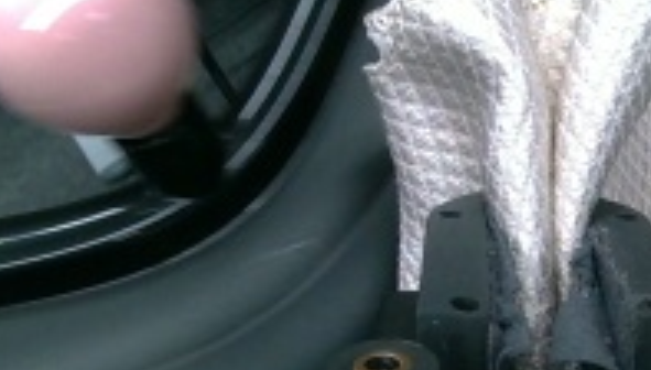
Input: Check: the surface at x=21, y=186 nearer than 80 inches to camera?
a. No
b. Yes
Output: b.
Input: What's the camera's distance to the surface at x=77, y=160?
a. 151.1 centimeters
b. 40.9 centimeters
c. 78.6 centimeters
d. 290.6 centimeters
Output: a.
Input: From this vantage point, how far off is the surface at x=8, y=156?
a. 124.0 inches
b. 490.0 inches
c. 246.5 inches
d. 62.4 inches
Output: d.
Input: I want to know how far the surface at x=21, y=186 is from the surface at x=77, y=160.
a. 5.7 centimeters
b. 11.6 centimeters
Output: b.
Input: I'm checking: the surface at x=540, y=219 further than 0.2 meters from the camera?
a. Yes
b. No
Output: b.
